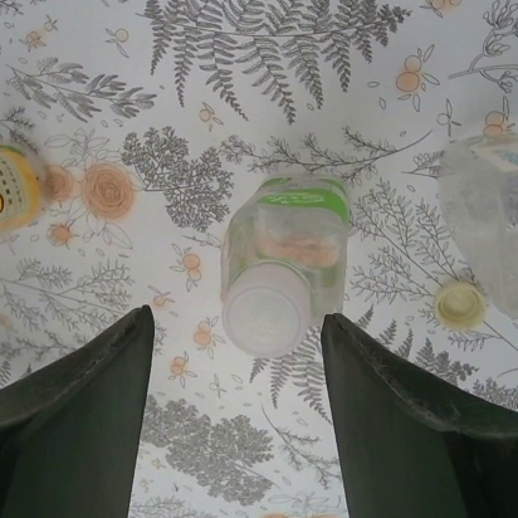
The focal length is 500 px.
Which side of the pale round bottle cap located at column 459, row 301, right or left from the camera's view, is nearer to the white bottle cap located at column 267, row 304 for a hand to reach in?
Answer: left
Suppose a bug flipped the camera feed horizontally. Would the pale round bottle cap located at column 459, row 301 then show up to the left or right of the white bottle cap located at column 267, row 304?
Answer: left
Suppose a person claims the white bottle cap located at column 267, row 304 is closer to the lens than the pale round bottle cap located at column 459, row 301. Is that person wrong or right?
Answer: right
